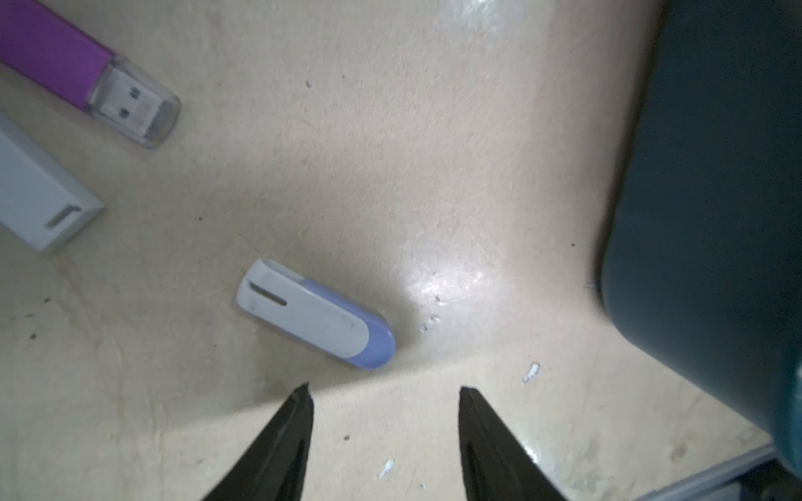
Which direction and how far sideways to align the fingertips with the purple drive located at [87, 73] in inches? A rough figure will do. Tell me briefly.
It comes to 3 inches left.
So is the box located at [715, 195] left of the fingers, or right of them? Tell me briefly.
I'm going with right.
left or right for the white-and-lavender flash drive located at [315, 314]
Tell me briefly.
The answer is left.
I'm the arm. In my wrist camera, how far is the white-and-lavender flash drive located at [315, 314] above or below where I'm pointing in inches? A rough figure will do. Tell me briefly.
Target offset 1 inch up.
